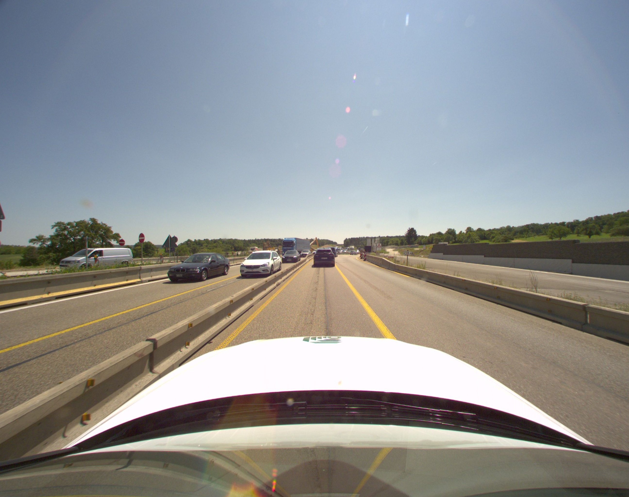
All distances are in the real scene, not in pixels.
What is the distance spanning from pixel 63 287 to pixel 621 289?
36.4 meters

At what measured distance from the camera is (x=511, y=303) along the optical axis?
244 inches

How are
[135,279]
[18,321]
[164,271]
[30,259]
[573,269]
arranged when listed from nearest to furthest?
[18,321] < [135,279] < [164,271] < [573,269] < [30,259]

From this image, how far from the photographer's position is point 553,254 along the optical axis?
3953 cm

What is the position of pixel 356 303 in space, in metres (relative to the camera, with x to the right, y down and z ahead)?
(1.03, 1.52, 6.49)

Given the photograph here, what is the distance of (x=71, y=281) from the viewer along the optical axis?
8.39m

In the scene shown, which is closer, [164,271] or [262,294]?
[262,294]

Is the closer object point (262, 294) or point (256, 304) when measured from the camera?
point (256, 304)

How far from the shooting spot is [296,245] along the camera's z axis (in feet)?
164

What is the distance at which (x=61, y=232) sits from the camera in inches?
2112

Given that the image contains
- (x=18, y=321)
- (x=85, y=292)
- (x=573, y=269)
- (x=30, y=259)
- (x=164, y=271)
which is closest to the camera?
(x=18, y=321)

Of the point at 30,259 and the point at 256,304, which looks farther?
the point at 30,259

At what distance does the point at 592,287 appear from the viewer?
20.6 m

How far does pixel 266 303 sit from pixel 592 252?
48914 mm

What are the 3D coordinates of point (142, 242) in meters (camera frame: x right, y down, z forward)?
(-13.09, -0.31, 17.41)

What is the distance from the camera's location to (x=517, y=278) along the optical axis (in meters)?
25.6

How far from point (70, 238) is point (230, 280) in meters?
67.8

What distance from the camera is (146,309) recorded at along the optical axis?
6311mm

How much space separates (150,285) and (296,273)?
740 cm

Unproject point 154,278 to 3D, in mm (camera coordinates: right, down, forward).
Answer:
(-8624, 1618, 12318)

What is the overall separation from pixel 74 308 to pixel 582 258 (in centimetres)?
5417

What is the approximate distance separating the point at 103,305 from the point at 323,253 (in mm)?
13754

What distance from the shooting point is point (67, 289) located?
824 centimetres
